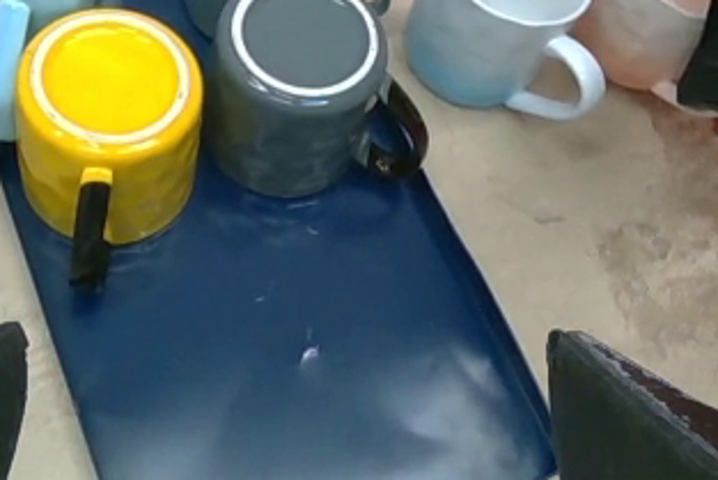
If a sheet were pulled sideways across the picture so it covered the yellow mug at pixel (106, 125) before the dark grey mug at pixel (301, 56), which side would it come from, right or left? left
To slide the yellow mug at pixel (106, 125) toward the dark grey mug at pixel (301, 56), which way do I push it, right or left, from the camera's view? right
